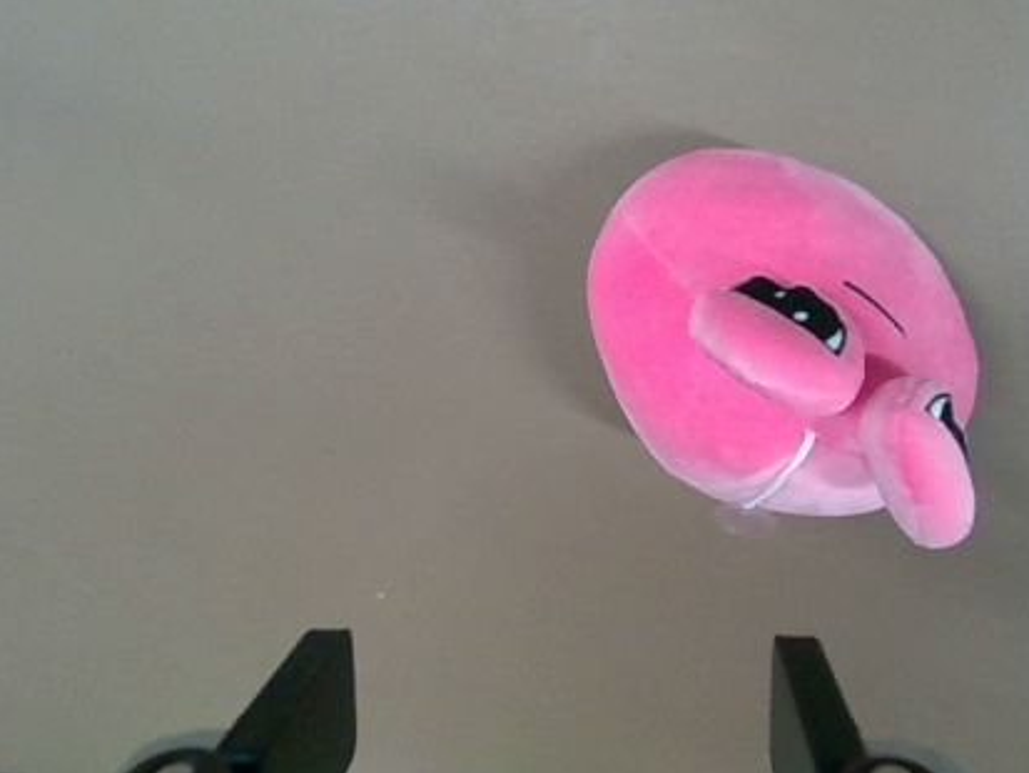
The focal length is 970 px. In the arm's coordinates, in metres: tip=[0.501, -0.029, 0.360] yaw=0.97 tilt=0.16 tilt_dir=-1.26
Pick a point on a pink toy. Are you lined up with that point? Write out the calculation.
Pink toy: pixel (778, 340)
Where the gripper would land: (655, 378)
Error right in the image ≈ 0.046 m
Error up in the image ≈ 0.029 m
Image right, in the arm's axes = (cos(yaw), sin(yaw)) = (cos(0.97), sin(0.97)) = (0.565, 0.825)
Image up, in the arm's axes = (-sin(yaw), cos(yaw)) = (-0.825, 0.565)
Move = error right × image right + error up × image up = 0.046 × (0.565, 0.825) + 0.029 × (-0.825, 0.565) = (0.002, 0.054) m
Goal = tip + move = (0.501, -0.029) + (0.002, 0.054) = (0.503, 0.025) m
Length of the move = √(0.002² + 0.054²) = 0.054 m
Lined up (within 0.02 m)? 0.054 ≥ 0.02, so no
